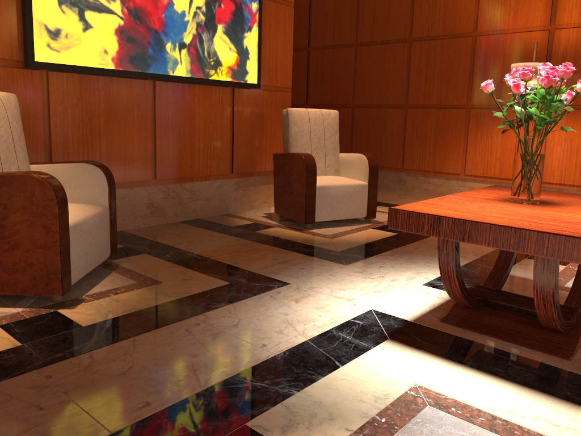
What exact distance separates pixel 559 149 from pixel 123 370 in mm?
4938

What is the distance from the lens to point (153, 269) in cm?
286

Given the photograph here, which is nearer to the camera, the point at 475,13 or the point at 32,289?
the point at 32,289

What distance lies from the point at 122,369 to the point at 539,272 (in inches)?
58.6

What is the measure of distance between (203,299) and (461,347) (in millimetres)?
1174

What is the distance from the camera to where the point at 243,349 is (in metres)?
1.90

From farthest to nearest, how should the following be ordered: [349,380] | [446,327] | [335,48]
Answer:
[335,48], [446,327], [349,380]

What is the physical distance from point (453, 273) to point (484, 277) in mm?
1010

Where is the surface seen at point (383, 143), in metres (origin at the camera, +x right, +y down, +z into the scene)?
(1.21, -0.70, 6.55)

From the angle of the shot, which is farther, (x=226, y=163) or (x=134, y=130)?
(x=226, y=163)

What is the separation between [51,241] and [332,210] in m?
2.35

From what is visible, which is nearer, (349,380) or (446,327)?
(349,380)

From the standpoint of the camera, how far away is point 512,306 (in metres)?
2.23

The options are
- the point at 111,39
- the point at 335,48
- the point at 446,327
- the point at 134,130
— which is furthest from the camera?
the point at 335,48

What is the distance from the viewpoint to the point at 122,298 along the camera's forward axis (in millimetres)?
2392

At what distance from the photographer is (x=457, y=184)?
19.7 feet

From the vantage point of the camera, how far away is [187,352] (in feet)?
6.12

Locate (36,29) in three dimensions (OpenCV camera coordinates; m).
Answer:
(-1.55, -1.02, 3.07)

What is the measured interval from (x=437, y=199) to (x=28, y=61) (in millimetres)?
2527

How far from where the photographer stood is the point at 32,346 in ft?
6.16

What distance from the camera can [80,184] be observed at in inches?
110

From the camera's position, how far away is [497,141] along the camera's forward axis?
5588 mm

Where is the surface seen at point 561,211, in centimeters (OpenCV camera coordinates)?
(108, 5, 200)
